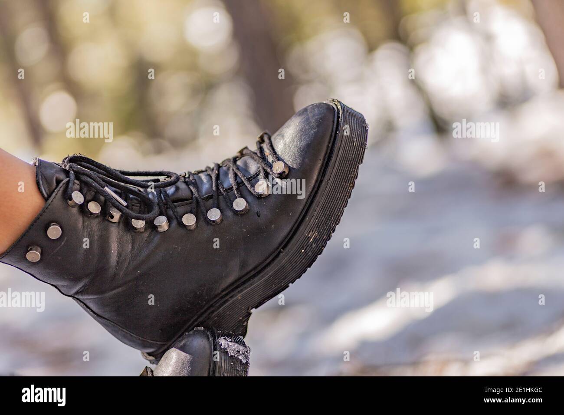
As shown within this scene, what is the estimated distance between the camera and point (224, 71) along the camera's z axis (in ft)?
25.5

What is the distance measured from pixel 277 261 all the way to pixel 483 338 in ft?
3.03

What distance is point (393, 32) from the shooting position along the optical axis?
573 cm

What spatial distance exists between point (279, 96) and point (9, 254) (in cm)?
307

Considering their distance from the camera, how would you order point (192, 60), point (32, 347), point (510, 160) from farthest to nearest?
point (192, 60) → point (510, 160) → point (32, 347)

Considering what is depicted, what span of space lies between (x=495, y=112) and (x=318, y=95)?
2.14m

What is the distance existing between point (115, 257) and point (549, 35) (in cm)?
272

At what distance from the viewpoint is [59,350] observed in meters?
2.19

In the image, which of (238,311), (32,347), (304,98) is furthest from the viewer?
(304,98)

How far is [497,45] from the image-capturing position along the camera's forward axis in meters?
4.39

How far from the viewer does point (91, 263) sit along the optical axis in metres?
0.89

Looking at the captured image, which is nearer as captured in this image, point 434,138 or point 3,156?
point 3,156

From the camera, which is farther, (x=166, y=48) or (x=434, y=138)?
(x=166, y=48)

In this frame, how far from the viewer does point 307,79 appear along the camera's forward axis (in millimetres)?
5852

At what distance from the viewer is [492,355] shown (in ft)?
4.63

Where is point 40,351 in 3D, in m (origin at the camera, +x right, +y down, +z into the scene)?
(-1.09, 0.65, 2.21)

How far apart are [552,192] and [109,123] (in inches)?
120

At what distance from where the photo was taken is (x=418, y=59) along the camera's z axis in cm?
519

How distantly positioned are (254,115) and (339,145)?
302 centimetres

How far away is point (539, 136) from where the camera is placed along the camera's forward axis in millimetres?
3438

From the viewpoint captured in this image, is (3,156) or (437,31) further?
(437,31)

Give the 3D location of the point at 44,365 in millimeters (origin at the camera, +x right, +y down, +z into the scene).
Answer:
(-967, 641, 1989)

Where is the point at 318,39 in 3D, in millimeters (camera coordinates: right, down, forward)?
(510, -2332, 6809)
